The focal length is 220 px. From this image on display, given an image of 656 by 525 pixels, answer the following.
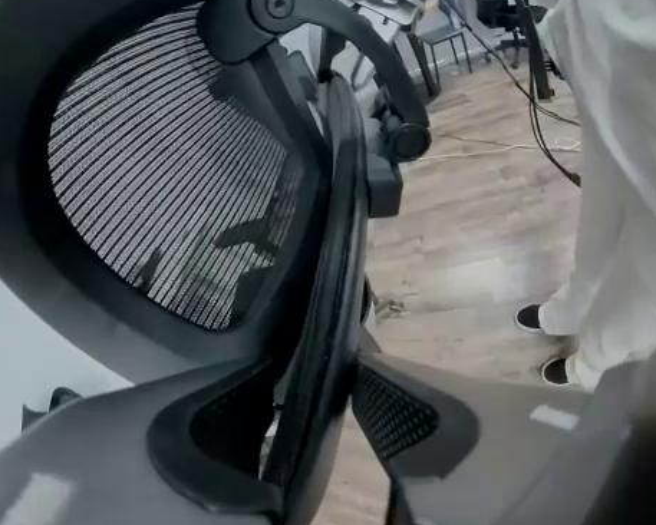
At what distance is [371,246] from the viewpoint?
1215 mm

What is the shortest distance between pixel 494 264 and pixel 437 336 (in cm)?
39.3

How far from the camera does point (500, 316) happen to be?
722 millimetres

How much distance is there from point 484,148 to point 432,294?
96.0cm

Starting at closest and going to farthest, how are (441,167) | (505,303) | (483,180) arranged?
(505,303), (483,180), (441,167)

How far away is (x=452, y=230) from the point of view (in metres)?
0.98

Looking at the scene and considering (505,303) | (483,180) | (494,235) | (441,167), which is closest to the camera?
(505,303)

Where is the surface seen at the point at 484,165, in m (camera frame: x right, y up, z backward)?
(0.889, 0.533, -1.011)

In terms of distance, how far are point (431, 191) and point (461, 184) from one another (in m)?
0.17

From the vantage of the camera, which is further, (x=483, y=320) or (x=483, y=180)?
(x=483, y=180)

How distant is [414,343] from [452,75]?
7.860 feet

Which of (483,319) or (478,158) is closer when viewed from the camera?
(483,319)

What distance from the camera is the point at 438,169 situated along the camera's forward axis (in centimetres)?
117.7

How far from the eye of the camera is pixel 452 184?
108.3cm

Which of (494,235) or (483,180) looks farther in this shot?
(483,180)

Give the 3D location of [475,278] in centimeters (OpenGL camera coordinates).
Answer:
(63.3, -7.6, -83.5)

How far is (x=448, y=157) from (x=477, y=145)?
0.657ft

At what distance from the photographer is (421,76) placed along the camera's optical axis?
1.58 metres

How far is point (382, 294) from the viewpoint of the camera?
3.435 ft

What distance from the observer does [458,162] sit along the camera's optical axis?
1.11m

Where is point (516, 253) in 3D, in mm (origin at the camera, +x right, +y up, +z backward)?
(807, 30, -771)

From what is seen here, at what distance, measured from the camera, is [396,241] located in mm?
1131

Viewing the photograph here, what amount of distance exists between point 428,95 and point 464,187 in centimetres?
119.4
